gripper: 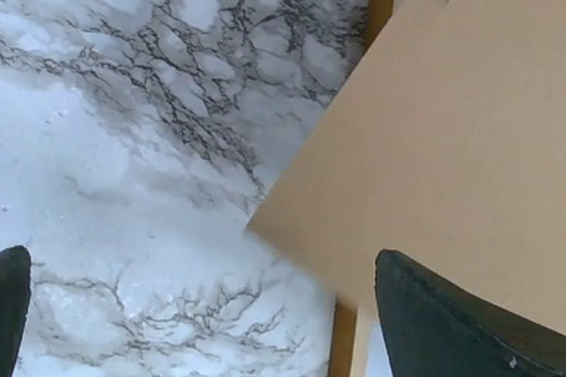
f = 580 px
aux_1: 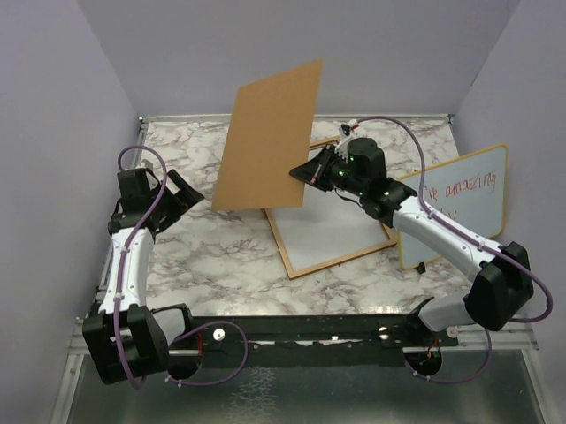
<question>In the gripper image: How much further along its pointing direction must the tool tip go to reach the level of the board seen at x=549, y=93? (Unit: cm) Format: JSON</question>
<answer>{"value_cm": 6.1}</answer>
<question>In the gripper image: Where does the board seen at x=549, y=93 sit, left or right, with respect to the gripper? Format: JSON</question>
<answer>{"value": "right"}</answer>
